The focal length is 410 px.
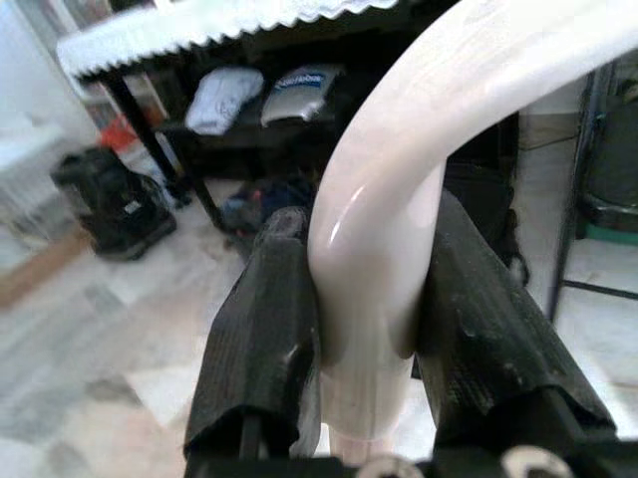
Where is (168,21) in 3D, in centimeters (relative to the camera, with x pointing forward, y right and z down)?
(111.0, -41.7, -57.7)

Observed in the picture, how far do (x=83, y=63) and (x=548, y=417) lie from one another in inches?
65.21

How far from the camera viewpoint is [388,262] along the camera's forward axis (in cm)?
6.3

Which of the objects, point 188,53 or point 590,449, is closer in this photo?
point 590,449

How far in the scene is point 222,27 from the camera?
1045mm

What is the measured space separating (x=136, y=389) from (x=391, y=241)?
3.748ft

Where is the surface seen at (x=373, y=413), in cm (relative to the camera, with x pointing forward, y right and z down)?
(9.3, 1.2, 4.3)

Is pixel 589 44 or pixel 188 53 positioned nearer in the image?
pixel 589 44

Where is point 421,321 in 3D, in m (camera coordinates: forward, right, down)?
(0.074, 0.019, 0.017)

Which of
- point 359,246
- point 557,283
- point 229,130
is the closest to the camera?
point 359,246

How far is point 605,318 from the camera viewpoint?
2.827 ft

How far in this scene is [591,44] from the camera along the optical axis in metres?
0.074

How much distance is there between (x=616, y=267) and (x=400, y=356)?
1.084 metres

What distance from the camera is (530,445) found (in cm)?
8.0

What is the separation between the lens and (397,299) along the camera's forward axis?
68mm

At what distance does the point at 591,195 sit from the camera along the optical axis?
0.635 meters

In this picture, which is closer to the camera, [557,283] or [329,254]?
[329,254]

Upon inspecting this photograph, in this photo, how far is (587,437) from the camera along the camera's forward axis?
0.074 metres

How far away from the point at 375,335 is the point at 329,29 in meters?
0.995

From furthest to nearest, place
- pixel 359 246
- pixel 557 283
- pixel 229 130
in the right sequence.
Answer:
1. pixel 229 130
2. pixel 557 283
3. pixel 359 246

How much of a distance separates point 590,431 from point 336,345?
51mm

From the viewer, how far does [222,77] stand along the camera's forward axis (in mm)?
1136
